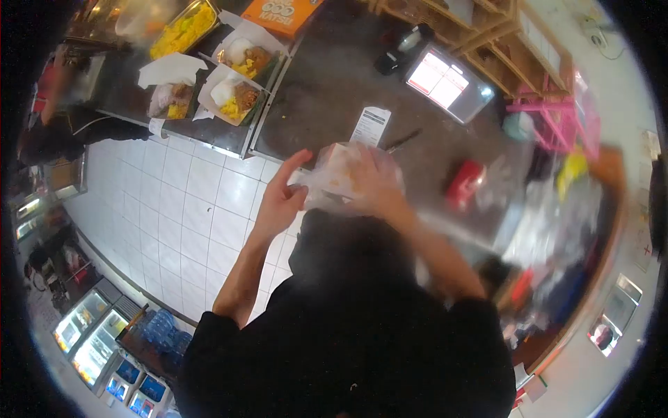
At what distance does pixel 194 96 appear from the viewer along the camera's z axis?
466 mm

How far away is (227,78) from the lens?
0.464m

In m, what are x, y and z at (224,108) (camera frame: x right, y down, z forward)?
(-0.338, -0.291, 0.516)

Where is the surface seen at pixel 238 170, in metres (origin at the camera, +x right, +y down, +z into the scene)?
(-0.723, -0.266, 1.387)

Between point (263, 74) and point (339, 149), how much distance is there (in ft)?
1.100

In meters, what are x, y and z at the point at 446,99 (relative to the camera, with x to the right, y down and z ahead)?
(0.325, -0.329, 0.534)

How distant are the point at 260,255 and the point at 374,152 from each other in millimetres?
337

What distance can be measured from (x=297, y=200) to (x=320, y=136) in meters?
0.299

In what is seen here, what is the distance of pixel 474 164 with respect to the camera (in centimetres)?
64.0

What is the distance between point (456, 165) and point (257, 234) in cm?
65.5

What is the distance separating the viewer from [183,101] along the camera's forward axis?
0.468 m

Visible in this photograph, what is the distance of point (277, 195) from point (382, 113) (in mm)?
406

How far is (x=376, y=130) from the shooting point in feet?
1.931

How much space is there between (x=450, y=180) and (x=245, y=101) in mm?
696

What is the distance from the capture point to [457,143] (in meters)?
0.618

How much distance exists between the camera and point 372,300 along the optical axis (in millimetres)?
402

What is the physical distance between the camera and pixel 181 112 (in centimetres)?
48.5

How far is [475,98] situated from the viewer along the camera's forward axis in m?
0.496
